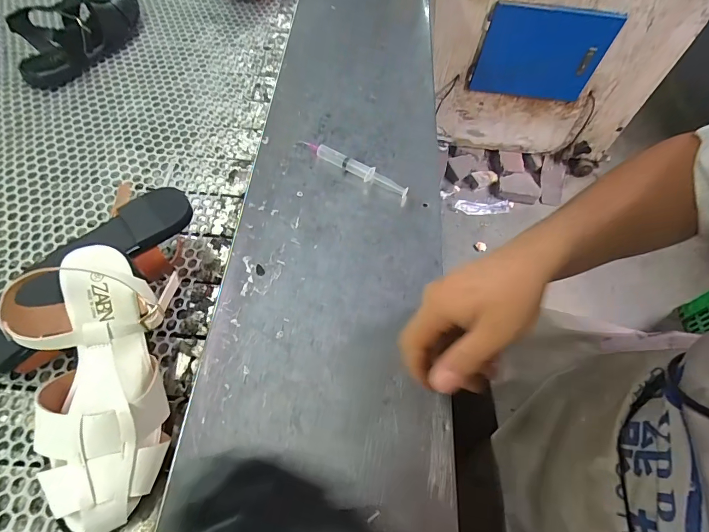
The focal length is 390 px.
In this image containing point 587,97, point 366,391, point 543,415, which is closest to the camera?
point 366,391

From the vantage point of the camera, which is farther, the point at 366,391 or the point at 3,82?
the point at 3,82

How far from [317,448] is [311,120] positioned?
0.429 m

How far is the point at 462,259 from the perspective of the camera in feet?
4.597

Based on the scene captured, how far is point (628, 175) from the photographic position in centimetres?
37.2

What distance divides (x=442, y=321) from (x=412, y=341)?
0.031 metres

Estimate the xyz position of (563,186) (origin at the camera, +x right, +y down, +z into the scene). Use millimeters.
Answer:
(896, -341, 1668)

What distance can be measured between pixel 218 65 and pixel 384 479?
68.3 centimetres

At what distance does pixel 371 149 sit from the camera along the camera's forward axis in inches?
21.54

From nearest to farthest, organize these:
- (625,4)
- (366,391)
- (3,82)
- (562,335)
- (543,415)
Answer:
(366,391) → (543,415) → (562,335) → (3,82) → (625,4)

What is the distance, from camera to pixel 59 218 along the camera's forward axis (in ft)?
1.612

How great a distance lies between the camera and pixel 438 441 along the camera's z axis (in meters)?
0.356

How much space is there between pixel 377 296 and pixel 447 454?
0.167 metres

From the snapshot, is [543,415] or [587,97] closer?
[543,415]

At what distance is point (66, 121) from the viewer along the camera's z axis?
580 mm

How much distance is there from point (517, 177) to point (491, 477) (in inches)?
54.24

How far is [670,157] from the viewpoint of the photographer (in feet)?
1.242

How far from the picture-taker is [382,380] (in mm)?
383

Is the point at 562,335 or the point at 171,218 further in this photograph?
the point at 562,335

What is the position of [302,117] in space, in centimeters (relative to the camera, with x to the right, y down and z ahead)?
(-7.6, -21.6, 56.3)

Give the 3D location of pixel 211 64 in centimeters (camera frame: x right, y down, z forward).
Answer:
(-24.8, -35.0, 67.5)

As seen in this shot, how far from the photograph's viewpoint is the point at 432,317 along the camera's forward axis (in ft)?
1.022

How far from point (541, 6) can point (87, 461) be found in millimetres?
1487
